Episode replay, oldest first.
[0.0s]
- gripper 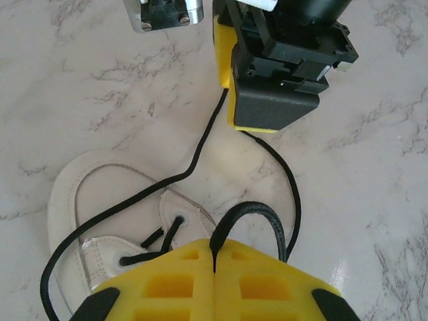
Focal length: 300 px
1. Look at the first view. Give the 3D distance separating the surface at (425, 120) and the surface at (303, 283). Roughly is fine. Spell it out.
thirty-three centimetres
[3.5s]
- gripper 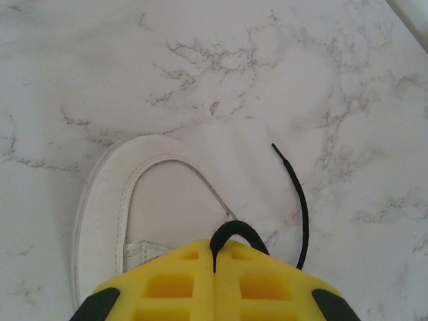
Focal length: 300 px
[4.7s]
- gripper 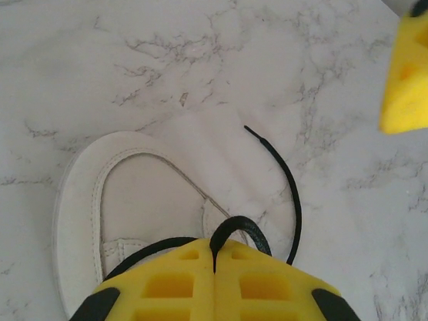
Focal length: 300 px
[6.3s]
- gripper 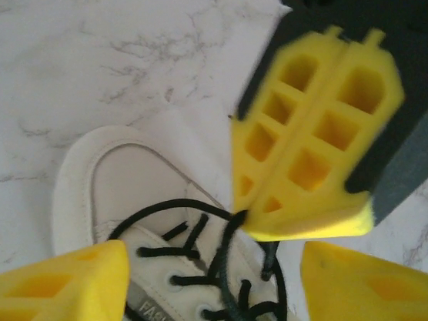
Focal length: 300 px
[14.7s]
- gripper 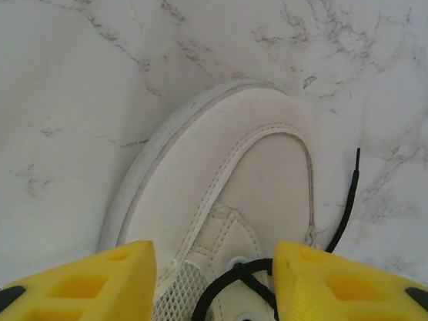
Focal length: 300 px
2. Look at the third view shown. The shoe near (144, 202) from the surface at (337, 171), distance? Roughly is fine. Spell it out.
twenty centimetres
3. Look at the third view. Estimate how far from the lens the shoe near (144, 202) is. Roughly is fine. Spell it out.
fourteen centimetres
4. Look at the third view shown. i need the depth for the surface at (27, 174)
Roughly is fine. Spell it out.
seventeen centimetres
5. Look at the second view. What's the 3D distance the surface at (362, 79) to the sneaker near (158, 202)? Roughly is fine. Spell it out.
thirty-two centimetres
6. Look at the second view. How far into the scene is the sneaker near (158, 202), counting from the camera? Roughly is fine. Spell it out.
fourteen centimetres
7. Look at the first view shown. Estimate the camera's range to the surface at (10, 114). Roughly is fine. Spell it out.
twenty-three centimetres
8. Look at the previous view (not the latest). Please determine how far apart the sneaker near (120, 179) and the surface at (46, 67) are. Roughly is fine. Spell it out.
twelve centimetres
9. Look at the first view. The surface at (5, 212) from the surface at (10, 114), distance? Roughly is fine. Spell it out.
eight centimetres
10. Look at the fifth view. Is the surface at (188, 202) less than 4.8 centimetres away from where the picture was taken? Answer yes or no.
no
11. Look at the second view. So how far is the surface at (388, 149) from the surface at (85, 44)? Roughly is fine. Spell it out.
thirty-two centimetres
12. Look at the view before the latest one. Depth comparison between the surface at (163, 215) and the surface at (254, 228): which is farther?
the surface at (163, 215)
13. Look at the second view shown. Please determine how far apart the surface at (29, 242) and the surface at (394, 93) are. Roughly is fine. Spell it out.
forty-two centimetres
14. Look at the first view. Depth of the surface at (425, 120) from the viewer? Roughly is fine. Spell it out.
thirty-two centimetres
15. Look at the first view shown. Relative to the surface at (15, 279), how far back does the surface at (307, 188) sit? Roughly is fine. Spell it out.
seven centimetres
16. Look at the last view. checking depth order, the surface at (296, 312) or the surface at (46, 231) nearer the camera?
the surface at (296, 312)
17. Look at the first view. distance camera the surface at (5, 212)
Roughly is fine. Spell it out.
twenty centimetres
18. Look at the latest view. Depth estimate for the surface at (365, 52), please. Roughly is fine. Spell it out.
twenty-three centimetres
